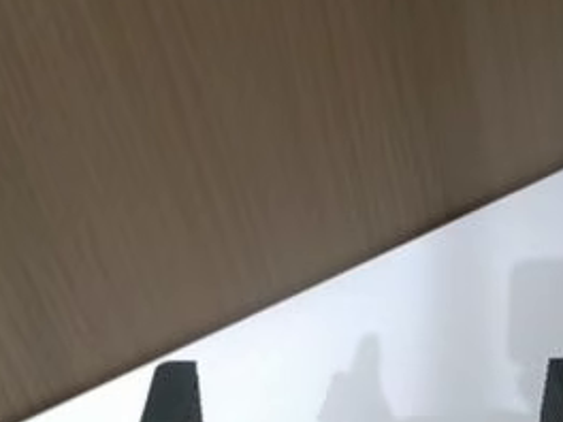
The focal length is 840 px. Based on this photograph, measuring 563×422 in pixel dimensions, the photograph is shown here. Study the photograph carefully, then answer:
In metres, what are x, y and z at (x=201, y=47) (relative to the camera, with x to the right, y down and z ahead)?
(-0.034, -0.070, 0.364)

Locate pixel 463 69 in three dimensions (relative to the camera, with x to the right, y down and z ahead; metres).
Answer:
(0.093, -0.072, 0.421)

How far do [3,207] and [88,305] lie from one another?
62mm

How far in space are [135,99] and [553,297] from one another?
0.675 ft

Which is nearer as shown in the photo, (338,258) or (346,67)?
(346,67)

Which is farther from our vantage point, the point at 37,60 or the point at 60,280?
the point at 60,280

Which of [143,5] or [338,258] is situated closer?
[143,5]

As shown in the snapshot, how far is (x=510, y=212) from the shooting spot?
0.444 metres

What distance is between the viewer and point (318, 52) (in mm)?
386

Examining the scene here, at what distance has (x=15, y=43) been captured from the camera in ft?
1.093

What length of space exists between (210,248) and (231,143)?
0.171ft

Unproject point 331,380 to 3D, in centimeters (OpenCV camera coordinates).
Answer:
(2.2, 7.4, 36.8)

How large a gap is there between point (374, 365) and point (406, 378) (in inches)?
0.72

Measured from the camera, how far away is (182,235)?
1.292 ft

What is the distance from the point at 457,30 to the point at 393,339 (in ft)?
0.510

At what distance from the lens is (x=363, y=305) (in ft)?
1.337

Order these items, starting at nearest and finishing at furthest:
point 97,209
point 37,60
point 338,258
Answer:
point 37,60, point 97,209, point 338,258

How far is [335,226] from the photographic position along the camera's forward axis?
427 millimetres

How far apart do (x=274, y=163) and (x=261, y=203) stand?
0.069ft

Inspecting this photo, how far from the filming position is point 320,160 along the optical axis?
409 mm

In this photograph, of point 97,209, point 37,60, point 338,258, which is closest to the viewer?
point 37,60

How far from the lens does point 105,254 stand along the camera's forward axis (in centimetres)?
38.2

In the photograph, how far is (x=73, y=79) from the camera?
13.68 inches
